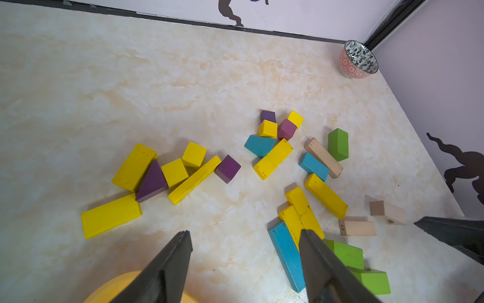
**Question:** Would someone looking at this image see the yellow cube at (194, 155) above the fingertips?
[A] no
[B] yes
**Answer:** [B]

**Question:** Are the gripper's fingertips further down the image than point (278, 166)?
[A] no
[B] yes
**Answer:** [B]

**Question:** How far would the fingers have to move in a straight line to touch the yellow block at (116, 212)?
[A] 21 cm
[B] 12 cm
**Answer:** [A]

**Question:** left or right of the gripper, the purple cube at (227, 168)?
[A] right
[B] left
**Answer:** [B]

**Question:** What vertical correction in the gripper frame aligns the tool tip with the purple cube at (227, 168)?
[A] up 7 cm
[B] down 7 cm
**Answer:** [B]

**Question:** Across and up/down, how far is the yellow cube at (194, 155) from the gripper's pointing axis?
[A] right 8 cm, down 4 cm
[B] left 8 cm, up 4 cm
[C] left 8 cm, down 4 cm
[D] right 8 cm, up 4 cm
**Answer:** [C]

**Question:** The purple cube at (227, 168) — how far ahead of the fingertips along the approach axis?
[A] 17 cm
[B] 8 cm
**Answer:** [A]

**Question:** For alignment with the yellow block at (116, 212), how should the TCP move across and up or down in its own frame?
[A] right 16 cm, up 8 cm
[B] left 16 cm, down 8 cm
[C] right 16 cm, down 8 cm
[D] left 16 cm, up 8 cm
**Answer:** [B]

